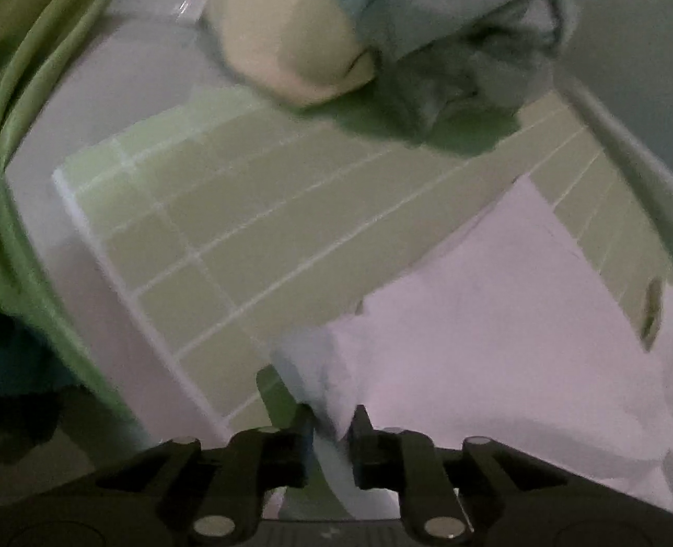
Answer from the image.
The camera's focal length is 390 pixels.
Range to the surface at (x=251, y=362)? (Unit: millimeters) No need to be exact.
183mm
Please tell me the depth of the surface at (x=468, y=329) as seen from the camera. (Unit: millimeters) No need to be exact.
226mm
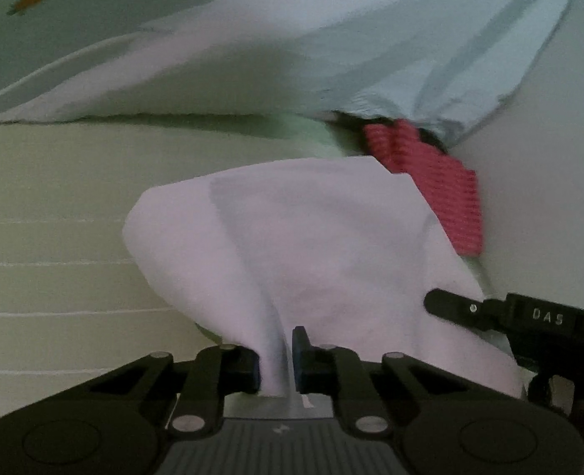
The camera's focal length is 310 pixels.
Range to the surface at (x=221, y=135)? (Unit: millimeters) No need to be exact.
452mm
Please tell me the depth of the surface at (x=284, y=62) as seen from the camera. (Unit: millimeters) No need to be exact.
364mm
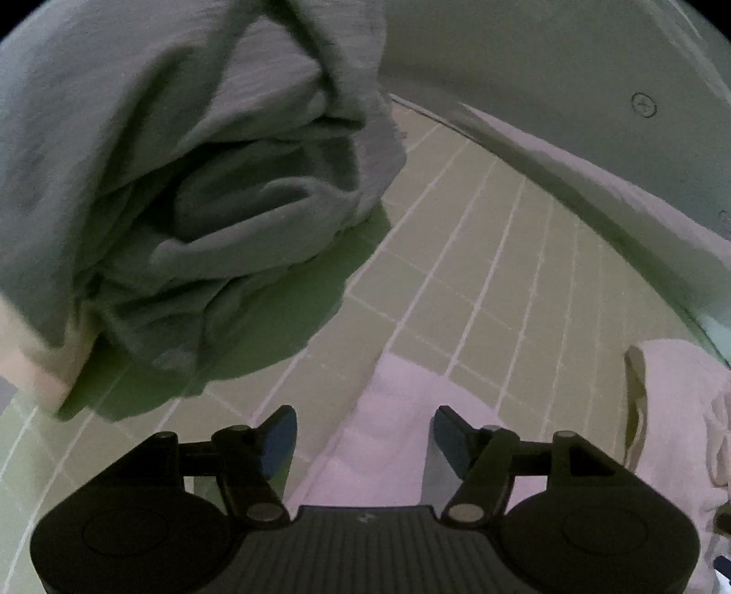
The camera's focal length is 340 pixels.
Range to the surface at (x=329, y=145)? (Unit: millimeters) No need to be exact.
130mm
Please tell me the depth of the surface at (x=586, y=166) as seen from the camera. (Unit: millimeters) No need to be exact.
284mm
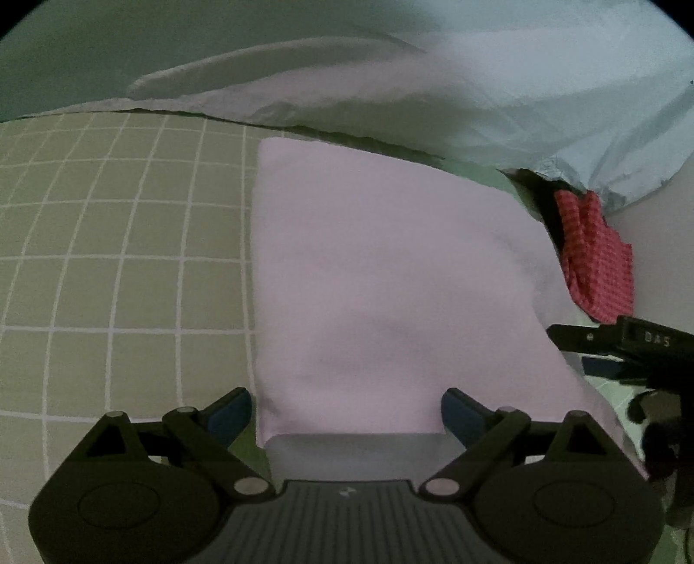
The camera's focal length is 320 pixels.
Range to the surface at (x=133, y=519)? (Unit: millimeters) No need to be exact.
42mm
Please tell me the depth of the surface at (x=244, y=98) as seen from the camera. (Unit: millimeters) No need to be exact.
233mm
